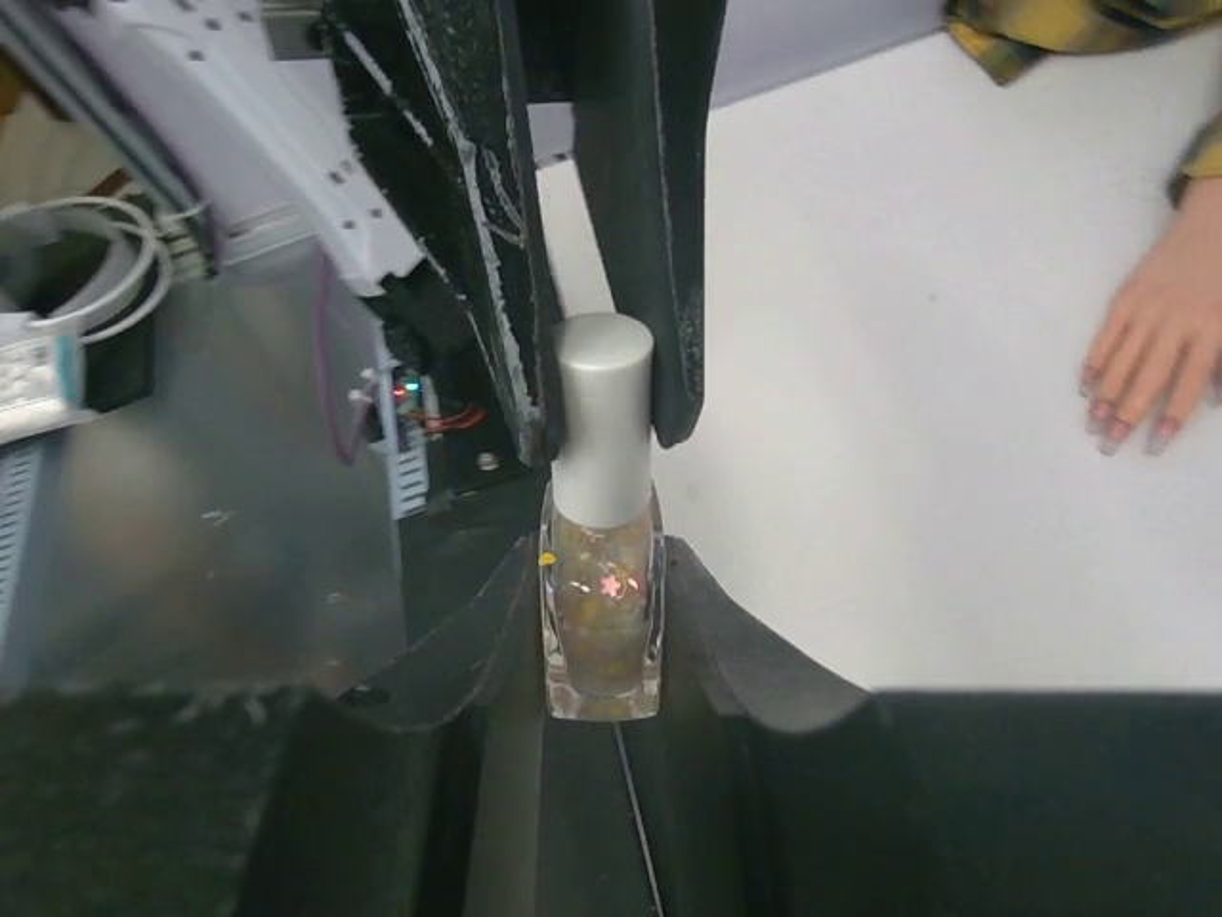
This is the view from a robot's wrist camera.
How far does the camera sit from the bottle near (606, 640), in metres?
0.124 m.

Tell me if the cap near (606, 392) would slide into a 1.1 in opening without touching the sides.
Yes.

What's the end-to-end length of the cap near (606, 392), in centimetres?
3.4 cm.

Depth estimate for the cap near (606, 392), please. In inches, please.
4.2 in.

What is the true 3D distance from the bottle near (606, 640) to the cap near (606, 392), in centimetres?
4.3 cm.

